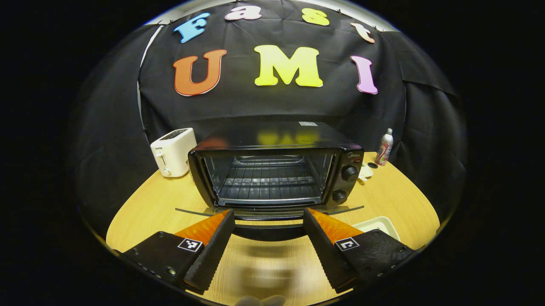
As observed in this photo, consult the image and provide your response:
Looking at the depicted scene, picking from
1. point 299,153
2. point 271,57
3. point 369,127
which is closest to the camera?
point 299,153

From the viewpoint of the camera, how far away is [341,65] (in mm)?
477

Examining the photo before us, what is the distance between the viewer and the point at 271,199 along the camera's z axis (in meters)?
0.28

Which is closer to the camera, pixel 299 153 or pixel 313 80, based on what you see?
pixel 299 153

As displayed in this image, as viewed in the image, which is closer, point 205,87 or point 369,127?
point 205,87

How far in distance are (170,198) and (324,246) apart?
0.41 m

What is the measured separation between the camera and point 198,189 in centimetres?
22.9

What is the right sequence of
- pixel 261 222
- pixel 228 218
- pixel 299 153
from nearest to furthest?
1. pixel 228 218
2. pixel 299 153
3. pixel 261 222

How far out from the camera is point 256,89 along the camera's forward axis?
1.691 feet

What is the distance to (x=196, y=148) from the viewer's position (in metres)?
0.20

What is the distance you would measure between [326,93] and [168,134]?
0.71 metres

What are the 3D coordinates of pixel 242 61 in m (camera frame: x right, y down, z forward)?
(-0.129, -0.483, 0.459)

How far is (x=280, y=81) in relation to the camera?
1.673ft

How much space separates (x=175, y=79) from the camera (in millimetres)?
442

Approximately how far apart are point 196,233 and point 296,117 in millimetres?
578

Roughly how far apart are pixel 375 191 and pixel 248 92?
631 mm

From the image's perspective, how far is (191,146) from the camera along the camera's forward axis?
47.9 cm

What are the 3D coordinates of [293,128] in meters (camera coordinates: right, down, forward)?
(0.051, -0.072, 0.299)

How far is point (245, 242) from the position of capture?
21.0cm

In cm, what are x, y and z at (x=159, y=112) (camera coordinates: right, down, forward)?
(-58.0, -25.6, 49.4)

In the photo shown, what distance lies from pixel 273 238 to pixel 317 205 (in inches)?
6.14

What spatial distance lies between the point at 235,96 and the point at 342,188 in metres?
0.55

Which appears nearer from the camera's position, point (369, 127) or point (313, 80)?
point (313, 80)
